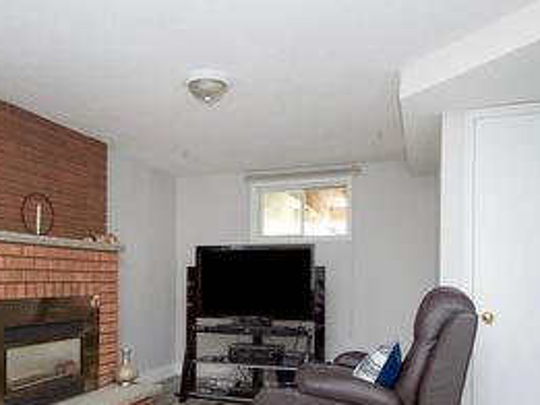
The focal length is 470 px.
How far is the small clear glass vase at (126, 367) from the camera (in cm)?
383.8
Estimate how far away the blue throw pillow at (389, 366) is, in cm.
223.4
